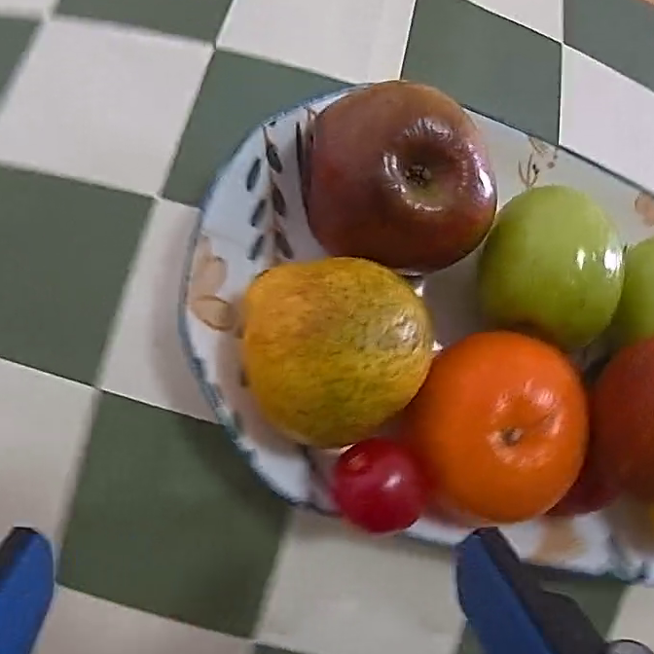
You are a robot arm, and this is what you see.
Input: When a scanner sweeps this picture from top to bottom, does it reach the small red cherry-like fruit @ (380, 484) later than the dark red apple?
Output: yes
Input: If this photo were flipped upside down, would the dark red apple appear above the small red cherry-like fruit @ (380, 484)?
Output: no
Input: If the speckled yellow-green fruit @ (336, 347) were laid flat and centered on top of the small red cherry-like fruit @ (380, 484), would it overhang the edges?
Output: yes
